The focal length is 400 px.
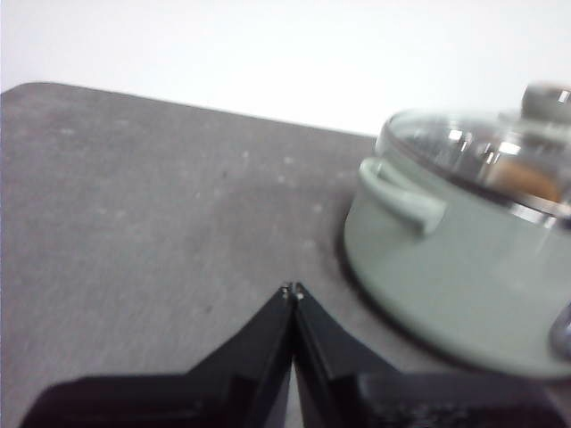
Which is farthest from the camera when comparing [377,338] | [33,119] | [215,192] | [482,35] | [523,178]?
[482,35]

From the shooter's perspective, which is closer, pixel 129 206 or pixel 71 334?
pixel 71 334

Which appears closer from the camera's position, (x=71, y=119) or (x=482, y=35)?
(x=71, y=119)

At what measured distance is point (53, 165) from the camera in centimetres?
45.9

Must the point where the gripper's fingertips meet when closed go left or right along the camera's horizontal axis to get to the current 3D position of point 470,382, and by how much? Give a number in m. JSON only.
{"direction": "right", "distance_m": 0.025}

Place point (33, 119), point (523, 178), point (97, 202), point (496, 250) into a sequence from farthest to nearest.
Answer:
point (33, 119), point (97, 202), point (523, 178), point (496, 250)

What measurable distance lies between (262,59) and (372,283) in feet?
1.785

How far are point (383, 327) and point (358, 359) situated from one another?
268 mm

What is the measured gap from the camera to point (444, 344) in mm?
300

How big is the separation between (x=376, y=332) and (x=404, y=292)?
0.048m

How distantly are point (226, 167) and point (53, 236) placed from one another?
251 millimetres

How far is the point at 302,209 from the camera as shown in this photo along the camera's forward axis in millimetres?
493

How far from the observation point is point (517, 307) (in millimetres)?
262

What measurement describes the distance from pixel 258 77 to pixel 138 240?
1.580 ft

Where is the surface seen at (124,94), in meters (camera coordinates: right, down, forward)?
(-0.304, -0.219, 0.738)

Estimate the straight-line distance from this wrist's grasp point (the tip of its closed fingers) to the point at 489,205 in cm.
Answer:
17.5

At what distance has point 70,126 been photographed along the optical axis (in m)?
0.565

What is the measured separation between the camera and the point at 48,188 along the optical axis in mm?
414

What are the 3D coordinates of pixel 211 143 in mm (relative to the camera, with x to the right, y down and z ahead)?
(-125, -110, 622)

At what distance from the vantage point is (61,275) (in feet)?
1.022

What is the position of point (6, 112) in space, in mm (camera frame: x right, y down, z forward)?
(-396, -141, 562)

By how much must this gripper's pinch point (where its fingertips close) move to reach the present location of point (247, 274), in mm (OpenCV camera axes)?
(-40, 26, 228)

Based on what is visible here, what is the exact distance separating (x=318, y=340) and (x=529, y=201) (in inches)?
8.15

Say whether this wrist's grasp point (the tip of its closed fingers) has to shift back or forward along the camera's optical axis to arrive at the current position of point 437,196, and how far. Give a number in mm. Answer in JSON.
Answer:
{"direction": "forward", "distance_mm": 140}

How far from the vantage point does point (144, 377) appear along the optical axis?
2.26 inches

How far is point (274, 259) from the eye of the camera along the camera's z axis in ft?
1.275

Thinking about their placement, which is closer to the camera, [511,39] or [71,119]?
[71,119]
